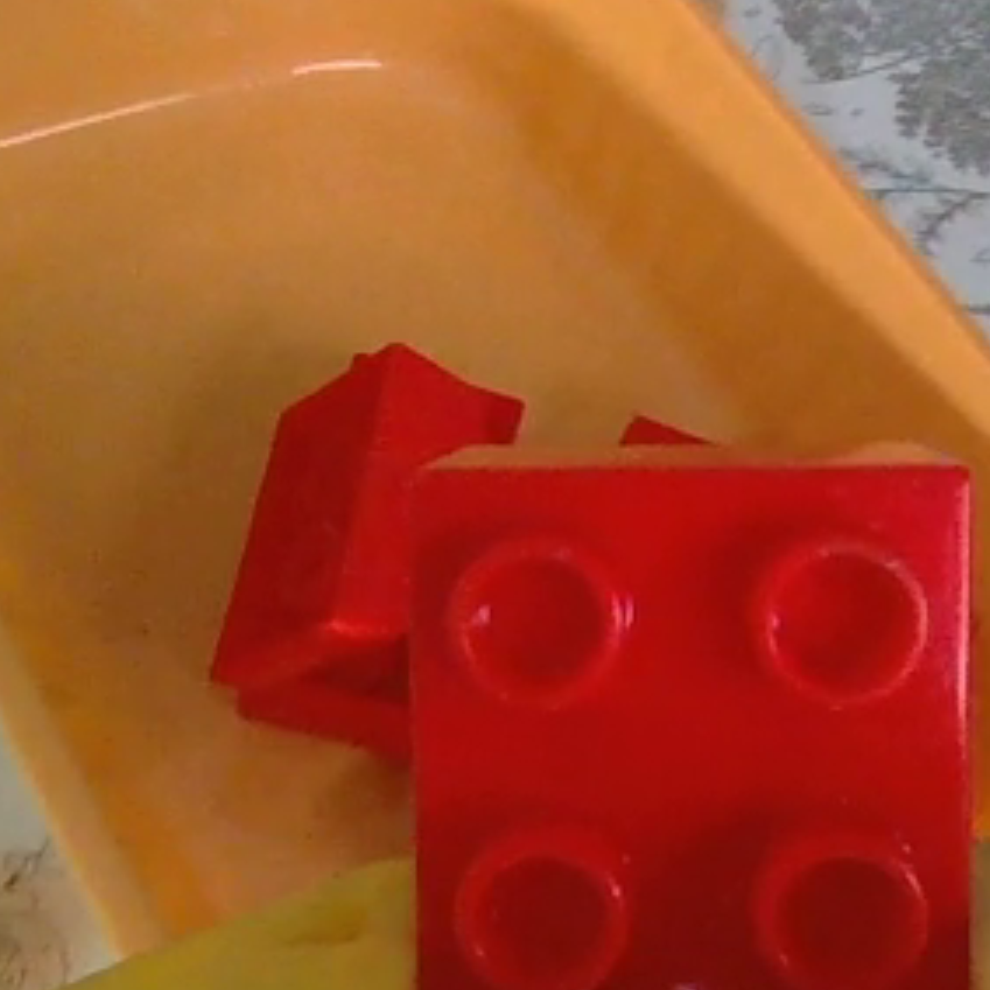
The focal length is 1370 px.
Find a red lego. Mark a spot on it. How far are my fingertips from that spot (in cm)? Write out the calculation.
Where the fingertips would meet: at (699, 924), depth: about 9.4 cm
Red lego: at (697, 792), depth: about 7.2 cm
Ahead = object depth - fingertip depth = 7.2 - 9.4 = -2.2 cm
Right of the fingertips: about -0.1 cm
Down from the fingertips: about -1.5 cm
Distance = sqrt(ahead^2 + right^2 + down^2) = sqrt((-2.2)^2 + (-0.1)^2 + (-1.5)^2) = 2.7 cm
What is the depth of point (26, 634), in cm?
21.6
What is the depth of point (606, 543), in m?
0.072
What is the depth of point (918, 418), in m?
0.249
